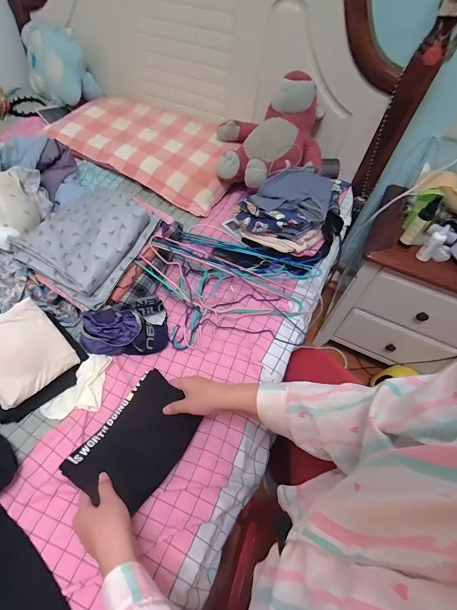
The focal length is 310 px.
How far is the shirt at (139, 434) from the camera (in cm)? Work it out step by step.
Edges: (184, 397), (89, 497)
Physical size ≈ 25.2 cm
Size in the image = √((184 - 89)² + (497 - 397)²) = 138 px
Distance from the camera = focal length × physical size / size in the image = 310 × 25.2 / 138 = 56.6 cm
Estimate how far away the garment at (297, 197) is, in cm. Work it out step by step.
Edges: (249, 196), (326, 215)
Physical size ≈ 20.4 cm
Size in the image = √((326 - 249)² + (215 - 196)²) = 79 px
Distance from the camera = focal length × physical size / size in the image = 310 × 20.4 / 79 = 80.1 cm
